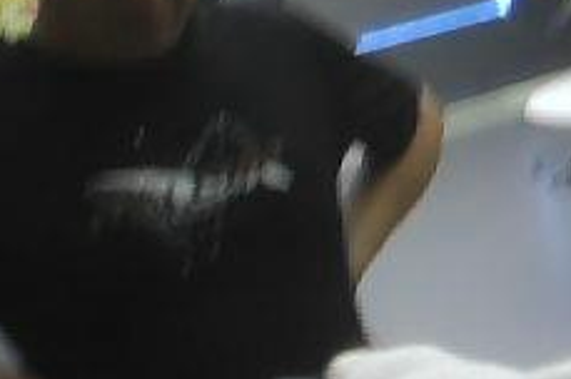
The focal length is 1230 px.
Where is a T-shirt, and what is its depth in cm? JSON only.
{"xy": [138, 215], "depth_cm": 106.6}
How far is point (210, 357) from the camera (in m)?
1.116
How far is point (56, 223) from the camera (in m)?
1.058
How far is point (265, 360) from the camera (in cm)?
113.8
